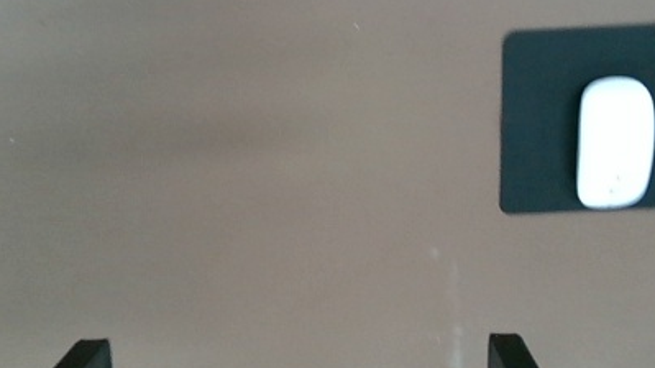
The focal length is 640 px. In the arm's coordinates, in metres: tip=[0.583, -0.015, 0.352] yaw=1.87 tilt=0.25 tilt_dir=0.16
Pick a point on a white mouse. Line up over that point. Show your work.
White mouse: pixel (618, 109)
Where the gripper would land: (344, 35)
Offset right in the image ≈ 0.220 m
Offset up in the image ≈ -0.061 m
Image right, in the arm's axes = (cos(yaw), sin(yaw)) = (cos(1.87), sin(1.87)) = (-0.295, 0.956)
Image up, in the arm's axes = (-sin(yaw), cos(yaw)) = (-0.956, -0.295)
Move = offset right * image right + offset up * image up = 0.220 * (-0.295, 0.956) + (-0.061) * (-0.956, -0.295) = (-0.007, 0.228) m
Target = tip + move = (0.583, -0.015) + (-0.007, 0.228) = (0.576, 0.213) m
Distance to move = sqrt((-0.007)^2 + 0.228^2) = 0.228 m
Lined up before moving (within 0.02 m)? 0.228 >= 0.02, so no
